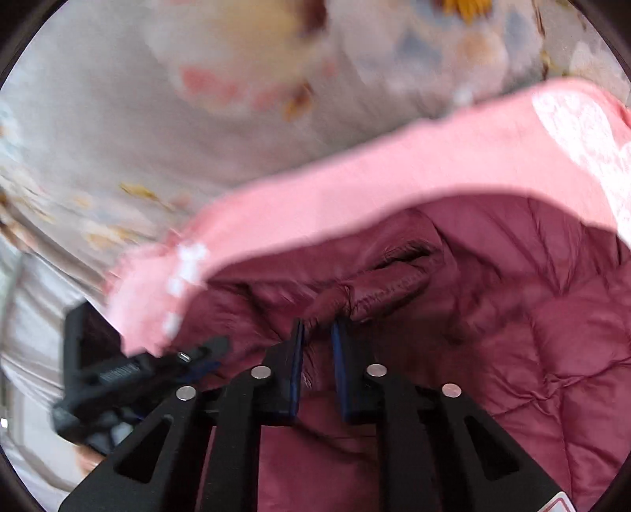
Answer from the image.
- point column 494, row 220 or point column 379, row 169 in front: Point column 494, row 220.
- point column 344, row 77-point column 294, row 239 closer to camera: Point column 344, row 77.
- point column 404, row 143 distance to camera: 20.0 cm.
